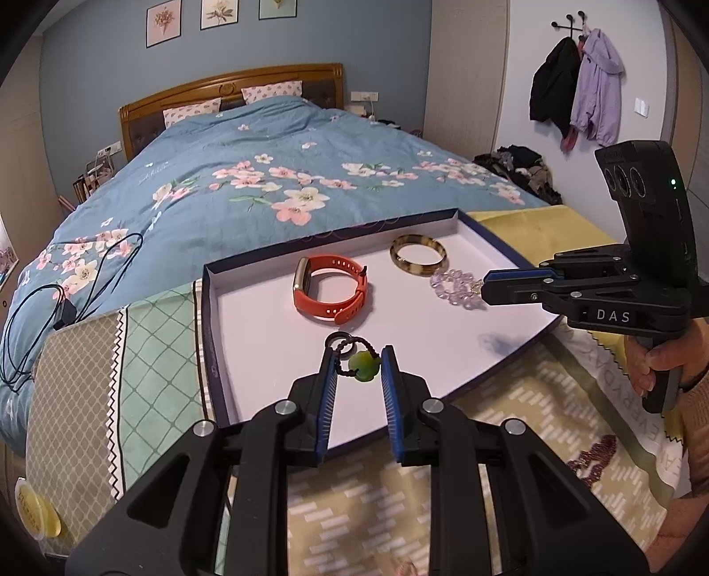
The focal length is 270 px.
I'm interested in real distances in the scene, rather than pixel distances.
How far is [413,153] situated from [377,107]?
1.585 m

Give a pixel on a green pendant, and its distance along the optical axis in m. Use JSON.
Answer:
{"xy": [364, 367], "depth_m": 0.126}

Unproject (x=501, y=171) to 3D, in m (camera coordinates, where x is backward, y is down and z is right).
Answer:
(-1.434, -0.717, 0.901)

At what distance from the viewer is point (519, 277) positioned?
0.160 metres

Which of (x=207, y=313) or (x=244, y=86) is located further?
(x=244, y=86)

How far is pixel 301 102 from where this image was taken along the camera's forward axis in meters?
1.541

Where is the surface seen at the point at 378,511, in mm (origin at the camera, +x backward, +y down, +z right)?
(-116, 129, 12)

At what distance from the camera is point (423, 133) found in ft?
7.863

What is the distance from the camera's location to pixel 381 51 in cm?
171.4

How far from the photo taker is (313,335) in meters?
0.210

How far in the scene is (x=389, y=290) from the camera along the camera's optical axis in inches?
9.85

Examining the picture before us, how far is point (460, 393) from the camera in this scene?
161mm

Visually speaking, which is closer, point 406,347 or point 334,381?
point 334,381

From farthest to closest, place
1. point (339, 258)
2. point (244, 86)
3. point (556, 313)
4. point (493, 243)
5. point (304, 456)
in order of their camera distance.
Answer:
point (244, 86) → point (493, 243) → point (339, 258) → point (556, 313) → point (304, 456)

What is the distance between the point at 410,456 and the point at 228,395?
143 mm

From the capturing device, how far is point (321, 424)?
0.077 meters

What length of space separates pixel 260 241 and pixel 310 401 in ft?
1.256

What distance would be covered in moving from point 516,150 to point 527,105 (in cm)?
38.6
